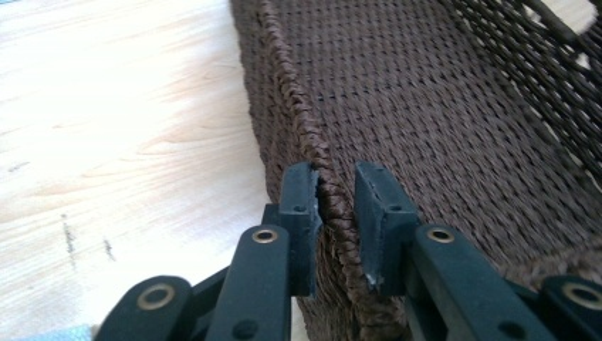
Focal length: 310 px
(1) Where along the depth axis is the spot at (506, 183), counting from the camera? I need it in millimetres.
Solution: 241 mm from the camera.
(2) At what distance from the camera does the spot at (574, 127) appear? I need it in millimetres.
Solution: The camera is 250 mm from the spot at (574, 127).
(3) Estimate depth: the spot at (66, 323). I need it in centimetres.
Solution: That's 17.7 cm.
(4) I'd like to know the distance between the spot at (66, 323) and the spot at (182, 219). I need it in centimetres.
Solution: That's roughly 8.5 cm.
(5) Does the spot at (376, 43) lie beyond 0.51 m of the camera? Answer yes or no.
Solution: No
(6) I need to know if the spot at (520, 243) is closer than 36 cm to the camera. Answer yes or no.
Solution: Yes
